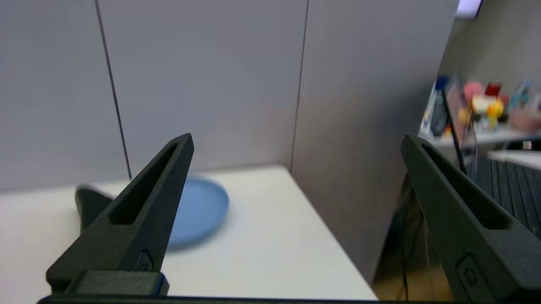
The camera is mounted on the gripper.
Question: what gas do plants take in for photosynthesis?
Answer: Carbon dioxide

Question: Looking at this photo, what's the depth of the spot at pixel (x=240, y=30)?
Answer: 54.9 centimeters

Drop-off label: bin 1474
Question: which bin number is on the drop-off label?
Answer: The drop-off label says bin 1474.

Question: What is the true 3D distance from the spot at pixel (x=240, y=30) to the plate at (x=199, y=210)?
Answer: 37.3 centimeters

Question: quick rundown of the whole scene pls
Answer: A dark gripper is open over a white tabletop with a round blue dish on it and a dark object partly hidden behind the left finger. Grey partition panels stand behind the table. Off to the right there's a blurry background area with a cluster of colourful items.

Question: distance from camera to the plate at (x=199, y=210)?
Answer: 55.1 centimeters

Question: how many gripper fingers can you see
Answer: Two fingers

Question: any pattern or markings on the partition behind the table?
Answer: It's plain grey with thin dark vertical seams between the panels.

